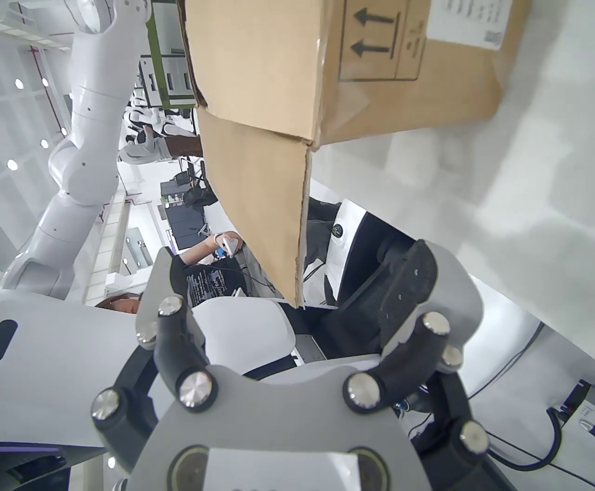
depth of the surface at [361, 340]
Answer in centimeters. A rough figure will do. Its depth is about 69 cm.
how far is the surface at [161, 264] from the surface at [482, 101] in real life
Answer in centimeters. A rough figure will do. About 21 cm.
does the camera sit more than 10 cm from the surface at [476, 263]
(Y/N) Y.
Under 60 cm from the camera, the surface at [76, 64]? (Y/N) Y.
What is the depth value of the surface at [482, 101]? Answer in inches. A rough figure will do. It's roughly 5 in from the lens.
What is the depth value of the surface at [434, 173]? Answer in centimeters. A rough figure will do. Estimated at 21 cm.
